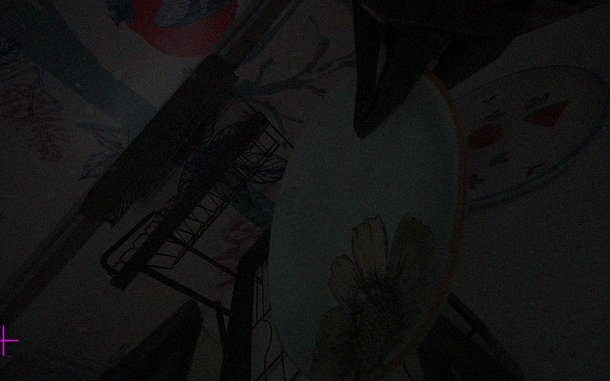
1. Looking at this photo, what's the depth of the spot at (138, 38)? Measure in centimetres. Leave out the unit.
52.2
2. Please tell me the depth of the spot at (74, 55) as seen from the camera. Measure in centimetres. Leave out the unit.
49.3
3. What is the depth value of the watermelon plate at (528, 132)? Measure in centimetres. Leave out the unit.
23.7
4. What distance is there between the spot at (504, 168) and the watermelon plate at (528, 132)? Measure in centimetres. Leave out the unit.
5.0
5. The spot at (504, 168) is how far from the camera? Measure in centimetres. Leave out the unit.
23.1
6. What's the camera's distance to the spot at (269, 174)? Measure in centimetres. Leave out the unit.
66.6
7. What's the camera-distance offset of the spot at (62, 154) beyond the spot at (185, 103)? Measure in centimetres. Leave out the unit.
9.0
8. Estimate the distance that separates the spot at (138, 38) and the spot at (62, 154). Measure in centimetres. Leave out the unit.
31.8
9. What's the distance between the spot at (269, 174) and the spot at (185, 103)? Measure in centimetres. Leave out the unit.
29.8
